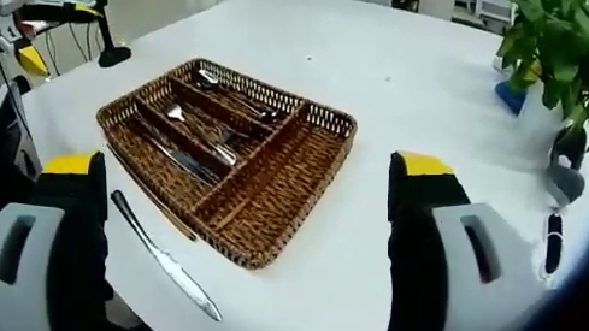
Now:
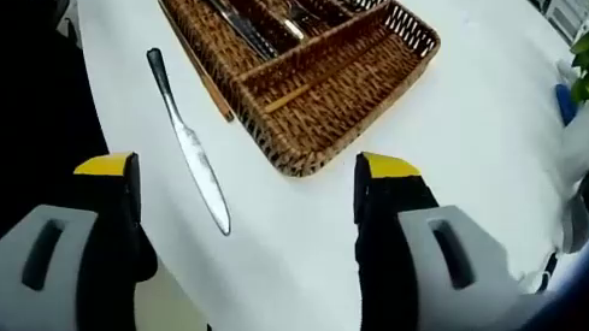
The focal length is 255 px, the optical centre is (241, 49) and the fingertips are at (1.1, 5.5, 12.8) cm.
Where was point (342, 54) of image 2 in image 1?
[273, 162]
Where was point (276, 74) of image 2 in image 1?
[220, 196]
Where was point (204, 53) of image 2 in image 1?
[157, 192]
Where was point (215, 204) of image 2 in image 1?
[203, 301]
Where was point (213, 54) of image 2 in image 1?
[165, 194]
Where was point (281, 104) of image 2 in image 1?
[230, 218]
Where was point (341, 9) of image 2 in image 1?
[262, 126]
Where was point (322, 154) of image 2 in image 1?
[274, 247]
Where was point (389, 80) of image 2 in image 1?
[318, 170]
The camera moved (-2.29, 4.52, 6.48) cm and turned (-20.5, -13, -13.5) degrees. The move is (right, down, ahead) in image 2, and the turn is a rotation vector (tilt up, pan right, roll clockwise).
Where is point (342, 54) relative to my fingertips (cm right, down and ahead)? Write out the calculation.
Match in image 1: (273, 162)
Lens distortion: too large to triangulate
Depth ≈ 29.0 cm
Right of the camera ≈ 12.2 cm
Down from the camera ≈ 0.6 cm
From the fingertips = (right, down, depth) - fingertips = (12.2, 0.6, 29.0) - (1.1, 5.5, 12.8) = (11.1, -4.9, 16.2) cm
Between the fingers? no
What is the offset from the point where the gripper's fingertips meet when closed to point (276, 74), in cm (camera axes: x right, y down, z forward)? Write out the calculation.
Match in image 1: (220, 196)
Lens distortion: too large to triangulate
Depth ≈ 24.5 cm
Right of the camera = (x - centre x) * depth / focal length = (276 - 241) * 24.5 / 255 = 3.4 cm
Down from the camera = (y - centre y) * depth / focal length = (74 - 49) * 24.5 / 255 = 2.4 cm
From the fingertips = (right, down, depth) - fingertips = (3.4, 2.4, 24.5) - (1.1, 5.5, 12.8) = (2.3, -3.1, 11.7) cm
Between the fingers? no
